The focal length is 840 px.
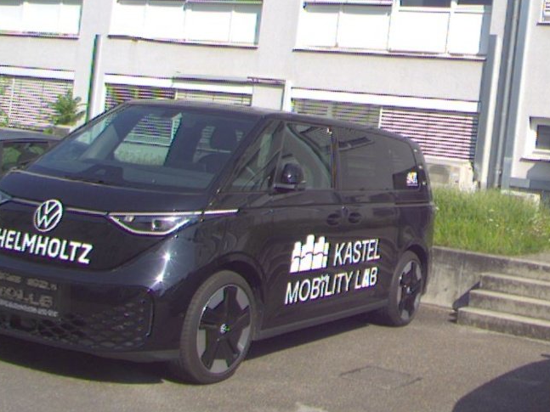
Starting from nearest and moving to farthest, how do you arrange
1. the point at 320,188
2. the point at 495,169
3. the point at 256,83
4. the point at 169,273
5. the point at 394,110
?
the point at 169,273, the point at 320,188, the point at 495,169, the point at 394,110, the point at 256,83

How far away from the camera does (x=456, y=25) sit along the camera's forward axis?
15623mm

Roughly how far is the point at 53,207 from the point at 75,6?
55.4 feet

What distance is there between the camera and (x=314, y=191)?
6.56 meters

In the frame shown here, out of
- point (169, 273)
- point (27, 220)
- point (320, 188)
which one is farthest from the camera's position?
point (320, 188)

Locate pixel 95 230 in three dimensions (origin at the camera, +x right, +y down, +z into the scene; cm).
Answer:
(-107, 14, 555)

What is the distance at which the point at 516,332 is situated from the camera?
8.26 m

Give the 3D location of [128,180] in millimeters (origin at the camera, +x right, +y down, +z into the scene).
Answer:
(-927, -164, 5860)

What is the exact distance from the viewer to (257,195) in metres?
6.17

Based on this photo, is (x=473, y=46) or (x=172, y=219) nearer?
(x=172, y=219)

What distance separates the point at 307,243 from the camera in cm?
647

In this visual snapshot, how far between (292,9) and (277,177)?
469 inches

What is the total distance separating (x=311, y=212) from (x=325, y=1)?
11554mm

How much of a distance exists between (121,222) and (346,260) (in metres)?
2.15

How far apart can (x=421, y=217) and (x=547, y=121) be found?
7.18 m

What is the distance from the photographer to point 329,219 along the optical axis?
6.90 meters

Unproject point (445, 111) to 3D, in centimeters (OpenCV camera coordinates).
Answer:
(322, -171, 1559)

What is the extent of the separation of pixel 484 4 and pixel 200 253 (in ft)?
37.3

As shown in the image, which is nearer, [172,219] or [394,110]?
[172,219]

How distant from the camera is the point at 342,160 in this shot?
7029 millimetres

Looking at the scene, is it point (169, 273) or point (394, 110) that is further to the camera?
point (394, 110)

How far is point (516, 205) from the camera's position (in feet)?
37.7

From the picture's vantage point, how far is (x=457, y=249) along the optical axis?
9.61 meters
